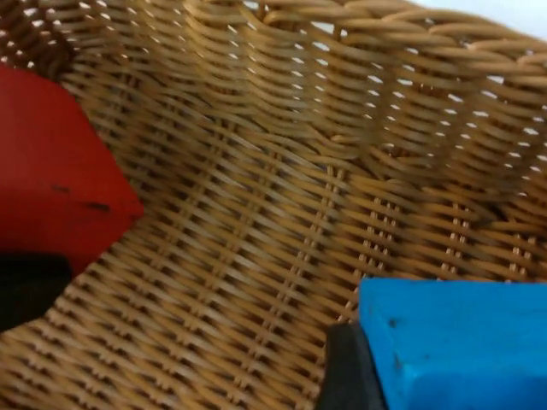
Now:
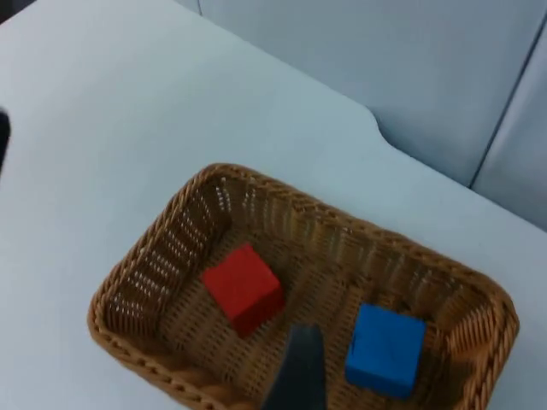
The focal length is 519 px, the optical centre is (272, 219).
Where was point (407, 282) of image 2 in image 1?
[503, 154]
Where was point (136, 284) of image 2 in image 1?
out of view
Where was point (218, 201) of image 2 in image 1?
[21, 3]
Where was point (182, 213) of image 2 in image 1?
out of view
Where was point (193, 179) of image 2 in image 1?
out of view
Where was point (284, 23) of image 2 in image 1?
out of view
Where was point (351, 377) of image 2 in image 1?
out of view
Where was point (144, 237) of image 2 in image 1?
out of view
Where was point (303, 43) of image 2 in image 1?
out of view
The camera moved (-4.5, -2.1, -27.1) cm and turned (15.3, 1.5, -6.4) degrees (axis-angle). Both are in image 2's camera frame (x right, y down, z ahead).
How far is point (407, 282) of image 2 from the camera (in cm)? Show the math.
Match in image 1: (503, 154)
Lens distortion: small
Corrected for the turn = (503, 154) rotated by (-15.3, -1.5, 6.4) degrees = (487, 319)
Shift in x = 487 - 407 = 80 px
Pixels from centre = 487 - 272 = 215 px
Depth = (focal length · move right - pixels from centre · move ahead) / shift = (519 · (-4.5) - 215 · (-27.1)) / 80 = (-2335.5 - (-5826.5)) / 80 = 3491 / 80 = 43.6 cm
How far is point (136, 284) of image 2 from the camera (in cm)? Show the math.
Match in image 1: out of view, so can't triangulate
Estimated depth ≈ 44.4 cm
